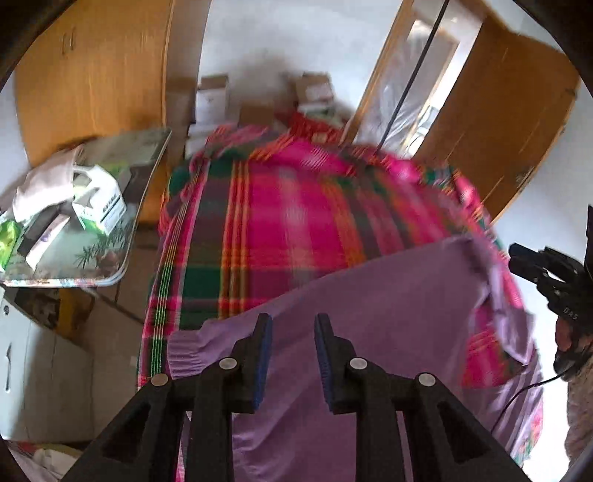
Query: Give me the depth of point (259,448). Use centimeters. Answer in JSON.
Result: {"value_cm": 12.3}
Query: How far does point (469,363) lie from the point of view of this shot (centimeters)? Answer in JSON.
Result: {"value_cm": 22.1}
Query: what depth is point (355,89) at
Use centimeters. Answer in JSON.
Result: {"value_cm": 102.5}
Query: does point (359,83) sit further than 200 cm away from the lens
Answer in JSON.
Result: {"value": false}
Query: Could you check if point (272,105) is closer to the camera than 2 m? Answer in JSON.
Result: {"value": true}
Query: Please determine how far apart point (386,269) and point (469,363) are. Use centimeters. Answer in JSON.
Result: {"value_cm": 19.1}
